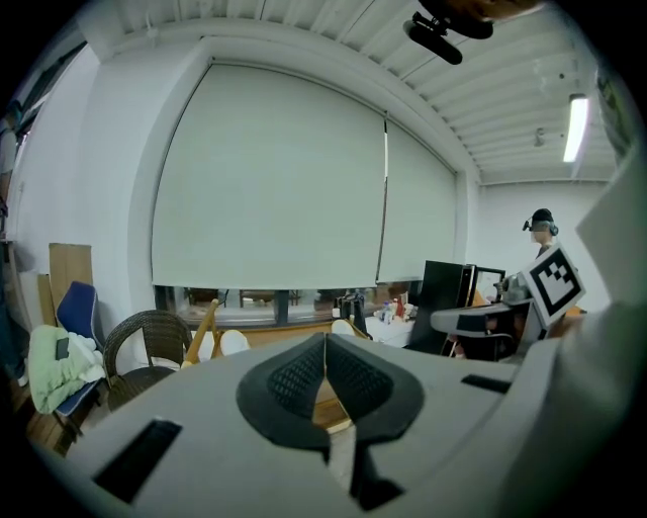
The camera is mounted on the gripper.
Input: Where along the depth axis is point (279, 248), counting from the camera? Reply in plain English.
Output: Roughly 39.0 inches.
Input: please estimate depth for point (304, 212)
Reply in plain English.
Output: 40.6 inches or so.
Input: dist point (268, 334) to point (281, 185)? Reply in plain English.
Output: Around 35.0 inches, point to point.
